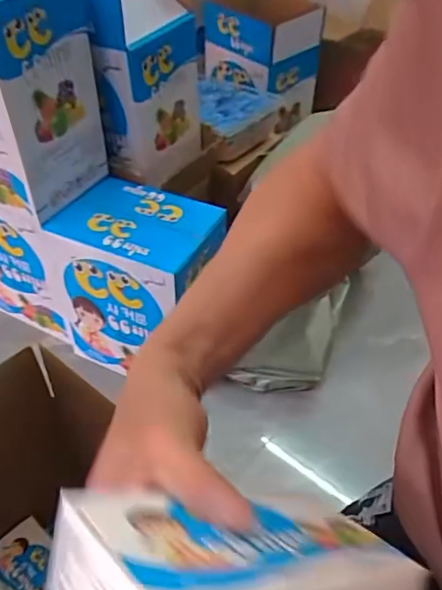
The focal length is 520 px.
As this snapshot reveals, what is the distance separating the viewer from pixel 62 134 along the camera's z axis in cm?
98.6

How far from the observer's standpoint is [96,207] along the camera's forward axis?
3.421 feet

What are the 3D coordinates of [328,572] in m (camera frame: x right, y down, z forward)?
(0.045, 0.116, 0.210)

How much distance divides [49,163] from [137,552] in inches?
36.28

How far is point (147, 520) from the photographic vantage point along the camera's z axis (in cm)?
22.4

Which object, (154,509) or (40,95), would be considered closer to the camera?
(154,509)

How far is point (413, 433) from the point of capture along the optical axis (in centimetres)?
32.1

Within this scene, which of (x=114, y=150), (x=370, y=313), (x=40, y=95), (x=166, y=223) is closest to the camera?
(x=40, y=95)

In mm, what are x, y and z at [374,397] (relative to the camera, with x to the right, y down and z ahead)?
(374, 255, 1284)

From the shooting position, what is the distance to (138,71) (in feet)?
3.45

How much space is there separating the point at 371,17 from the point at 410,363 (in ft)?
4.97

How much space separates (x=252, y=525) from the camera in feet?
0.78

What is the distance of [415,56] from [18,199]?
905mm

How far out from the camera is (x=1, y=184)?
3.283ft

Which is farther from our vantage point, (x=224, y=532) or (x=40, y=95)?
(x=40, y=95)

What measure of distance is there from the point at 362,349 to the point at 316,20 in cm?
98.6

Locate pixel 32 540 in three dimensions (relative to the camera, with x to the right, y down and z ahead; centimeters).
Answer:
(-29.3, 38.1, 76.1)

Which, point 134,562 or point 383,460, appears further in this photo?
point 383,460

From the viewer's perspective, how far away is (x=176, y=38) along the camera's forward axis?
1.08 meters

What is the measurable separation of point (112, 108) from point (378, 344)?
2.674 feet

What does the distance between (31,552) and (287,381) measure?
63.1 cm

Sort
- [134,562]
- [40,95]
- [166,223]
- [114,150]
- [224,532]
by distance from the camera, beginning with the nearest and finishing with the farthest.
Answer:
[134,562] < [224,532] < [40,95] < [166,223] < [114,150]

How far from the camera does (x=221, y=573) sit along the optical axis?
19.1cm
